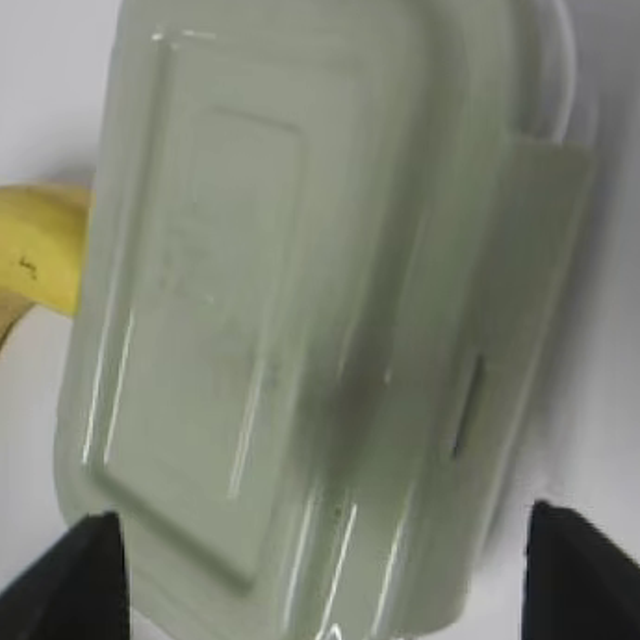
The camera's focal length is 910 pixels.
Along the approach direction, how far must the gripper still advance to reach the banana at pixel (2,253) (metres)? Just the number. 0.156
Which side would I find the banana at pixel (2,253) on relative to my fingers, left or right? left
